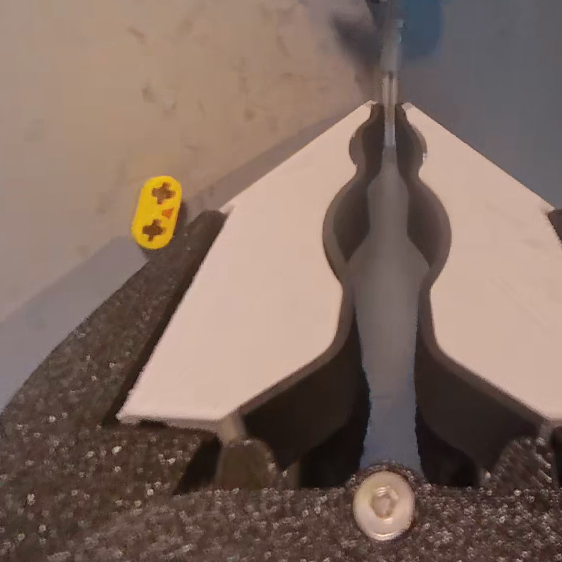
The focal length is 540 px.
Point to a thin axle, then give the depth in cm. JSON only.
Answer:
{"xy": [389, 49], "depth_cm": 13.9}

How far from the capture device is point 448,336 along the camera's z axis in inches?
2.90

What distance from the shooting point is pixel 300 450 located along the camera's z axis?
0.079 meters

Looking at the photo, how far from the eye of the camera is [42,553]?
65 millimetres

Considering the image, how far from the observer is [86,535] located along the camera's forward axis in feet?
0.215

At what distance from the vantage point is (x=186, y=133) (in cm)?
12.7

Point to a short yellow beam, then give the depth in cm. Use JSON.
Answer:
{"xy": [156, 211], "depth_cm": 12.3}

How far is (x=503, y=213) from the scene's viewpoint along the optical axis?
8.9 centimetres
